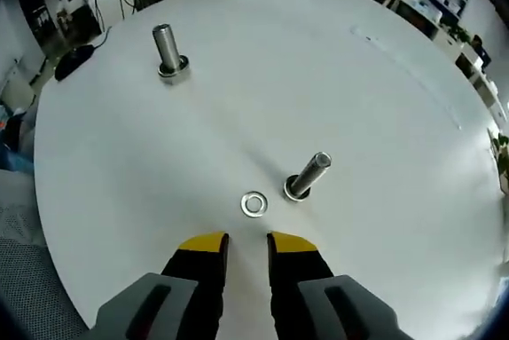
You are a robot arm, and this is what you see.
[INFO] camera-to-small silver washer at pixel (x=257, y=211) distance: 5 inches
